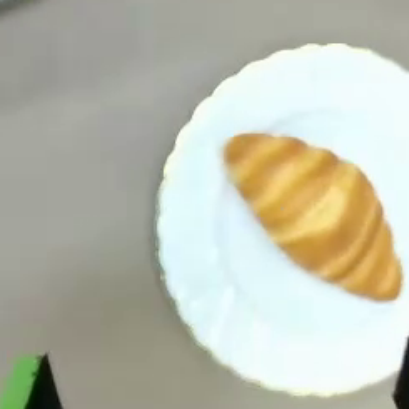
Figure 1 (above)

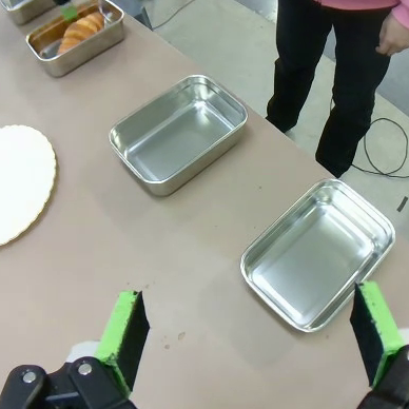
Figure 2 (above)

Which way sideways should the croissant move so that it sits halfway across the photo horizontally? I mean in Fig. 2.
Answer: Right.
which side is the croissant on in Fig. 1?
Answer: Right.
